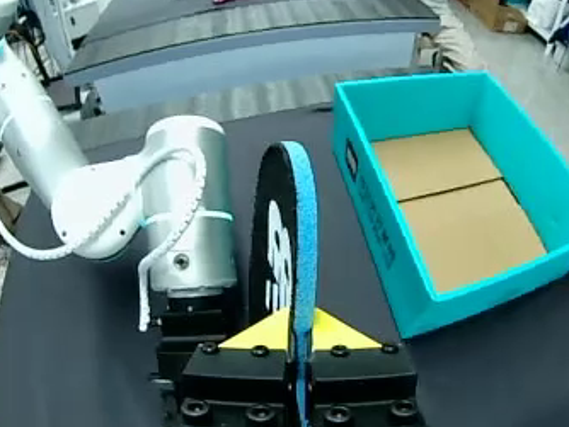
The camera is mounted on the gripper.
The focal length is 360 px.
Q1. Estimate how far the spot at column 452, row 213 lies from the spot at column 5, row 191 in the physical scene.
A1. about 222.3 cm

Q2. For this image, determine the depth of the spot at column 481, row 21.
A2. about 265.6 cm

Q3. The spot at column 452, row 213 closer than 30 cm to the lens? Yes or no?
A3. no

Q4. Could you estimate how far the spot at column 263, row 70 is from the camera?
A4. about 109.4 cm

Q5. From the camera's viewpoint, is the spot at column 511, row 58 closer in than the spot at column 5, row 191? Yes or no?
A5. no

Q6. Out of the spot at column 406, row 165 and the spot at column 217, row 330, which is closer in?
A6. the spot at column 217, row 330

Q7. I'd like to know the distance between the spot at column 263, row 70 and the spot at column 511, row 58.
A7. about 236.8 cm

